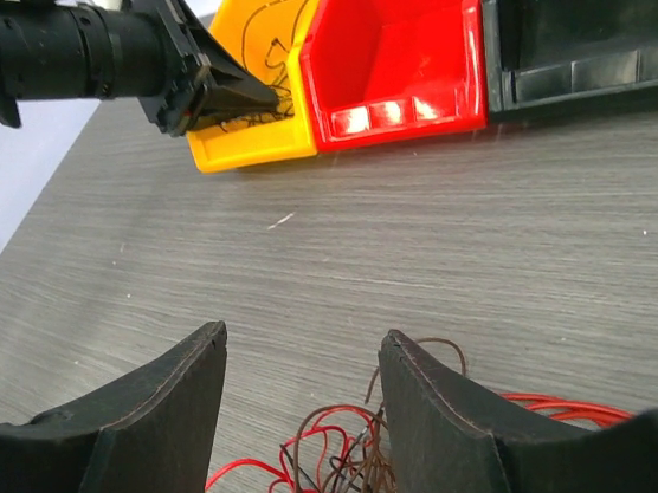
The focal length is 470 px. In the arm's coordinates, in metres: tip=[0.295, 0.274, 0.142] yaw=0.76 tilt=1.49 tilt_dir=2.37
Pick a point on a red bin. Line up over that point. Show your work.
Red bin: at (393, 70)
Where the gripper would land: (418, 437)
Offset right in the picture ≈ 0.024 m (as if seen from straight overhead; perspective puts the point's pixel left of the landing spot)
Offset up in the picture ≈ 0.294 m
Picture right, in the arm's axes = (cos(yaw), sin(yaw)) = (cos(0.76), sin(0.76)) = (0.725, 0.689)
Picture up, in the arm's axes = (-sin(yaw), cos(yaw)) = (-0.689, 0.725)
Move = offset right × picture right + offset up × picture up = 0.024 × (0.725, 0.689) + 0.294 × (-0.689, 0.725) = (-0.185, 0.230) m
Goal = tip + move = (0.295, 0.274) + (-0.185, 0.230) = (0.110, 0.504) m
Distance to move = √((-0.185)² + 0.230²) = 0.295 m
Lined up before moving (within 0.02 m)? 0.295 ≥ 0.02, so no
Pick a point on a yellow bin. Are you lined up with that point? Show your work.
Yellow bin: at (262, 32)
Where the gripper would land: (418, 437)
Offset right in the picture ≈ -0.082 m
Offset up in the picture ≈ 0.376 m
Picture right, in the arm's axes = (cos(yaw), sin(yaw)) = (cos(0.76), sin(0.76)) = (0.725, 0.689)
Picture up, in the arm's axes = (-sin(yaw), cos(yaw)) = (-0.689, 0.725)
Move = offset right × picture right + offset up × picture up = -0.082 × (0.725, 0.689) + 0.376 × (-0.689, 0.725) = (-0.319, 0.216) m
Goal = tip + move = (0.295, 0.274) + (-0.319, 0.216) = (-0.024, 0.490) m
Distance to move = √((-0.319)² + 0.216²) = 0.385 m
Lined up (within 0.02 m)? 0.385 ≥ 0.02, so no
